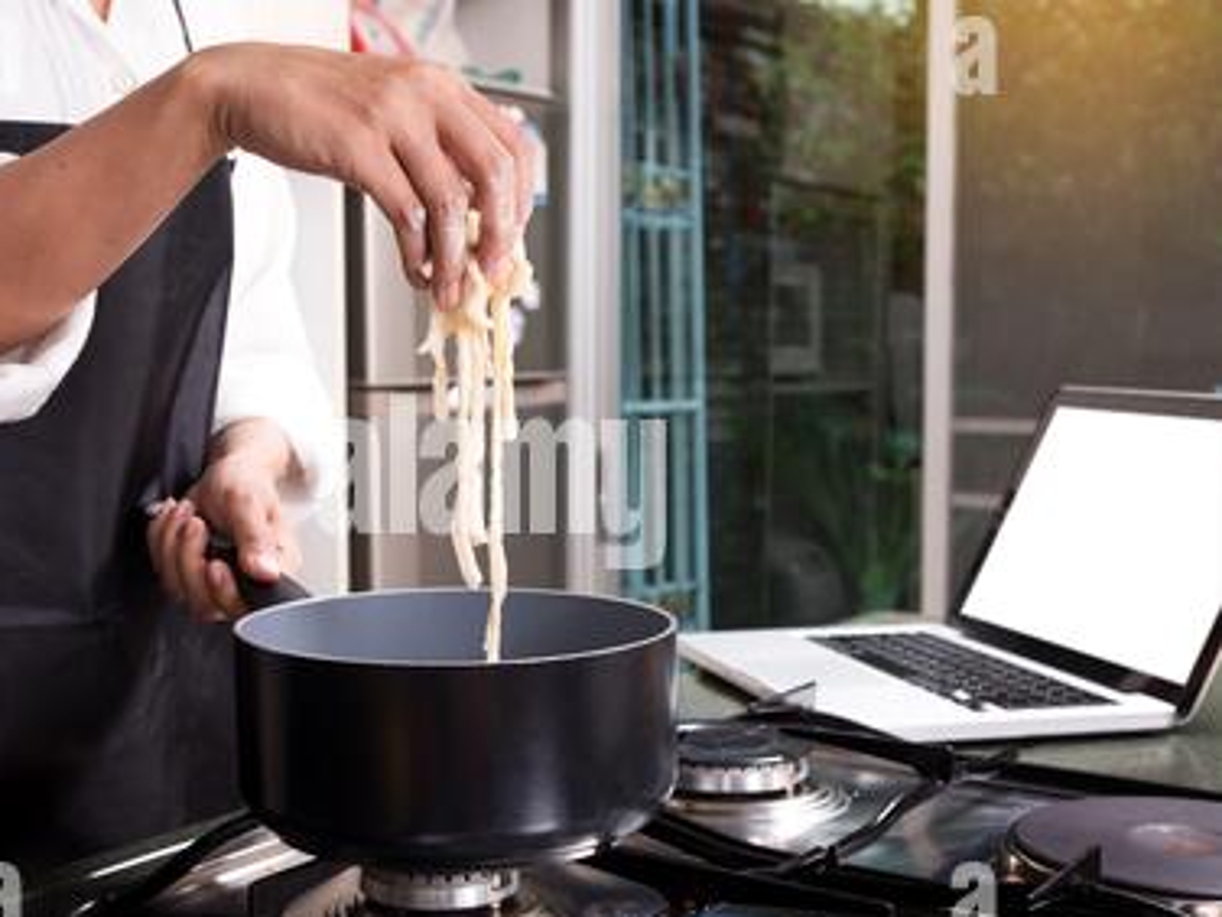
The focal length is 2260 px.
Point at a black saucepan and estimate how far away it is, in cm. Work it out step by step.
Position in the image: (453, 723)
Edges: (238, 723), (674, 726)
Span in pixels = sqrt((674 - 238)^2 + (726 - 723)^2) = 436 px
Real span ≈ 17.0 cm
Depth = focal length * real span / span in pixels = 2260 * 17.0 / 436 = 88.1 cm
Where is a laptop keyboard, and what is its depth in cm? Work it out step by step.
Position in the image: (960, 671)
Edges: (814, 638), (1106, 704)
Span in pixels = sqrt((1106 - 814)^2 + (704 - 638)^2) = 299 px
Real span ≈ 19.0 cm
Depth = focal length * real span / span in pixels = 2260 * 19.0 / 299 = 143.6 cm
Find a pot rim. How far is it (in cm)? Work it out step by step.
Position in the image: (456, 661)
Edges: (232, 632), (677, 629)
Span in pixels = sqrt((677 - 232)^2 + (632 - 629)^2) = 445 px
Real span ≈ 18.5 cm
Depth = focal length * real span / span in pixels = 2260 * 18.5 / 445 = 94.0 cm
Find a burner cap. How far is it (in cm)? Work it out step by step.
Position in the image: (440, 889)
Edges: (365, 889), (518, 889)
Span in pixels = 518 - 365 = 153 px
Real span ≈ 6.3 cm
Depth = focal length * real span / span in pixels = 2260 * 6.3 / 153 = 93.1 cm
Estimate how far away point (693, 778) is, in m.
1.087
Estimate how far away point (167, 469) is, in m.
1.415
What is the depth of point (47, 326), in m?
1.170
